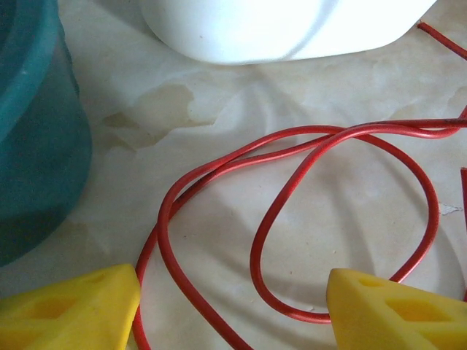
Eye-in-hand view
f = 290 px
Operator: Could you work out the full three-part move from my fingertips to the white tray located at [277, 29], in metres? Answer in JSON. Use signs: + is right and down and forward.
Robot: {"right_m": 0.018, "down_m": -0.075, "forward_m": 0.055}
